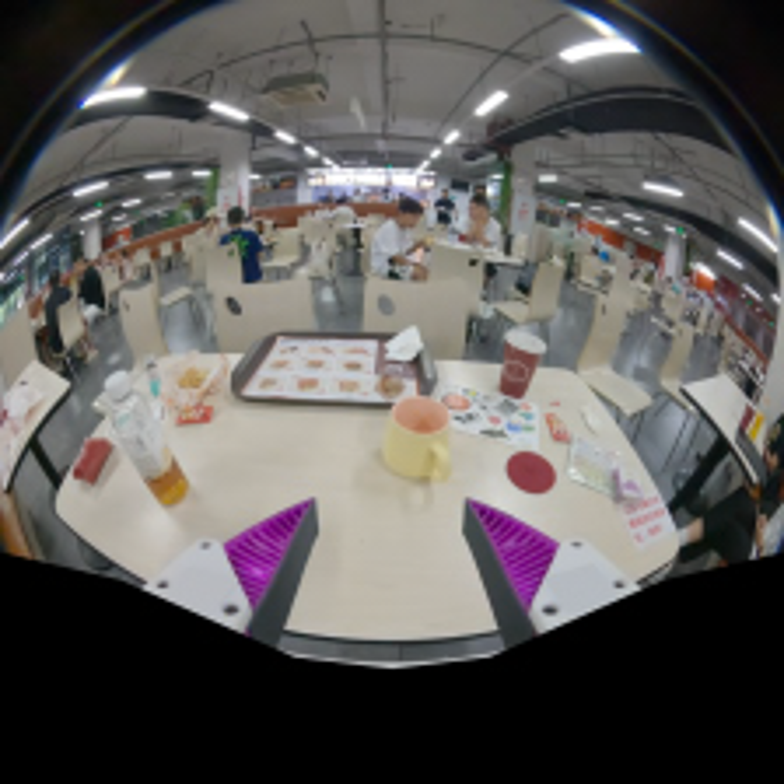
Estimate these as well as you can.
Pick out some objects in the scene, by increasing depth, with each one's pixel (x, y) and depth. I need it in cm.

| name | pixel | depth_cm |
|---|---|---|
| clear plastic bottle | [152, 442] | 29.5 |
| dark red coaster | [533, 474] | 44.5 |
| yellow mug | [418, 432] | 47.4 |
| red snack packet | [201, 414] | 50.6 |
| red snack packet | [554, 421] | 55.3 |
| dark red paper cup | [523, 355] | 55.7 |
| sticker sheet | [491, 414] | 57.1 |
| brown serving tray | [425, 372] | 63.8 |
| sticker sheet | [295, 369] | 65.5 |
| crumpled white napkin | [407, 344] | 72.4 |
| beige chair | [246, 316] | 90.4 |
| beige chair | [390, 306] | 92.2 |
| beige chair | [596, 358] | 141.6 |
| beige chair | [544, 299] | 187.9 |
| beige chair | [285, 260] | 319.5 |

